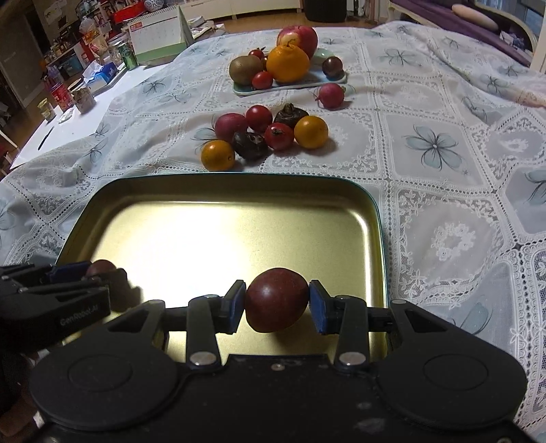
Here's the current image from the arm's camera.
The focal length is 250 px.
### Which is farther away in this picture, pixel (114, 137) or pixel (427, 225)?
Pixel (114, 137).

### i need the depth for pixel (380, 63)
36.9 centimeters.

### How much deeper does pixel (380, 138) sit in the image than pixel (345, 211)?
3.7 centimeters.

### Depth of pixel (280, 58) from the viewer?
33.3 centimeters.

